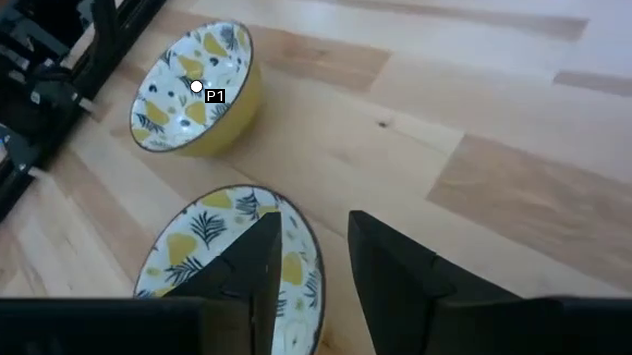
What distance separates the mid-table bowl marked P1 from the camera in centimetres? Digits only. 32.3
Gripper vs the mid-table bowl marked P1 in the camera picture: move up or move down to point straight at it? up
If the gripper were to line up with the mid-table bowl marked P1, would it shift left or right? left
